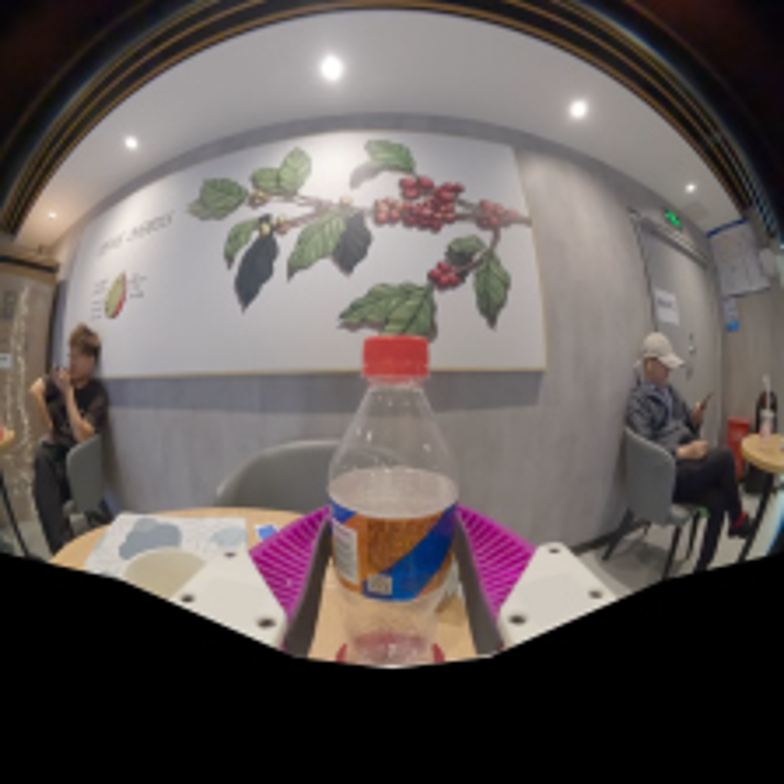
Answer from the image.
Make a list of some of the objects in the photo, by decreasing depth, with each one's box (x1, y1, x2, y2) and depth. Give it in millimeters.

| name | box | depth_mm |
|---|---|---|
| coffee plant wall picture | [74, 130, 546, 374] | 1151 |
| gray chair | [214, 441, 340, 511] | 1051 |
| round wooden table | [49, 508, 476, 662] | 201 |

